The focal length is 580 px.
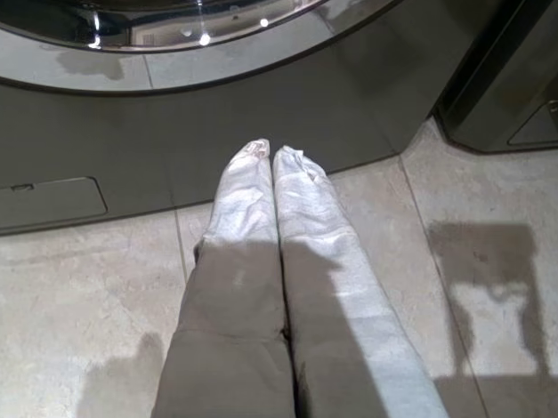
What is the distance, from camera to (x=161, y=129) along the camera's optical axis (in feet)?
1.935

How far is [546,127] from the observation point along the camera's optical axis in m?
0.825

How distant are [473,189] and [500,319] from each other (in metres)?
0.185

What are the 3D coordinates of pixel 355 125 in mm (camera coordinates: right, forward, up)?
(90, 716, 100)

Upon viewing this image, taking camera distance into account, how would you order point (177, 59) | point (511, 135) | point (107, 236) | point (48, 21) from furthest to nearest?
point (511, 135) → point (107, 236) → point (177, 59) → point (48, 21)

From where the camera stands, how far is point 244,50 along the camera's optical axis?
49.8 centimetres

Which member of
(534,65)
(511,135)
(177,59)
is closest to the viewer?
(177,59)

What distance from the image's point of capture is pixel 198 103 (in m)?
0.562

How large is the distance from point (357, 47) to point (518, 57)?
23.2 centimetres

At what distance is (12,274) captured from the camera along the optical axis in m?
0.730

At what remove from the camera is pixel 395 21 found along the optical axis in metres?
0.543

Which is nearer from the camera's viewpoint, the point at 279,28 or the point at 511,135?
the point at 279,28

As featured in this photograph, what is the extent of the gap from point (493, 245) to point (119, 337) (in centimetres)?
51.1

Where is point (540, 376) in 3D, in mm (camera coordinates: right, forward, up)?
(322, 763, -208)

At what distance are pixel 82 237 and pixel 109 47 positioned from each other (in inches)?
14.94

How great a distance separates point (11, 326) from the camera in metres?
0.706

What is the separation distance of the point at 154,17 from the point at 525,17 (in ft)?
1.354

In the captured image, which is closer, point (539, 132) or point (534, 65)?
point (534, 65)

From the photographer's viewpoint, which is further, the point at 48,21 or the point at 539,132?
the point at 539,132

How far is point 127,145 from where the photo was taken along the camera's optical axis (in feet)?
1.964

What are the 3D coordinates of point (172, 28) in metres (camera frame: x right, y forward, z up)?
(-0.085, 0.458, 0.144)

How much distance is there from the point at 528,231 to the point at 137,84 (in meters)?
0.592

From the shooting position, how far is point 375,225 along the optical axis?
81.9 cm
